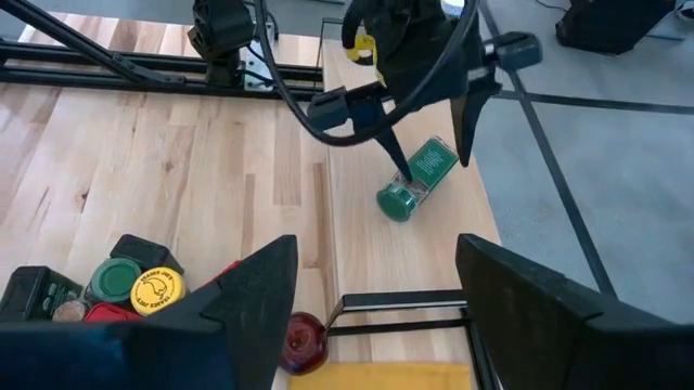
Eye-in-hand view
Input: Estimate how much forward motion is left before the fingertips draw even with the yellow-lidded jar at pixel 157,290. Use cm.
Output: 20.2 centimetres.
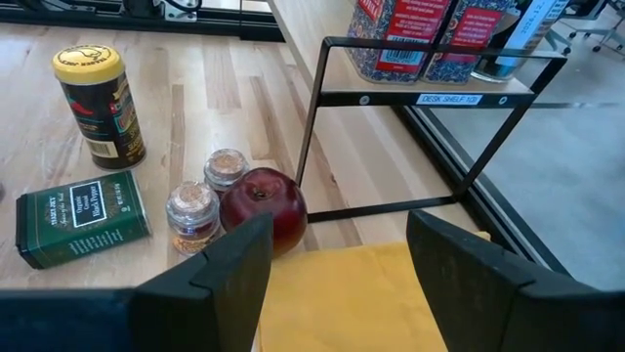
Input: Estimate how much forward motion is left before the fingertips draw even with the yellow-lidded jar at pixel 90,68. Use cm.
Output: 16.2 centimetres.
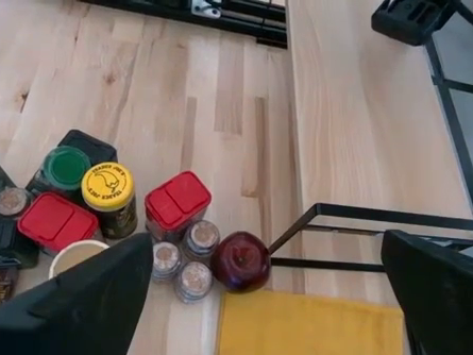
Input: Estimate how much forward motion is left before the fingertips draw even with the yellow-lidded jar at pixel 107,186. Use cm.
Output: 21.7 centimetres.
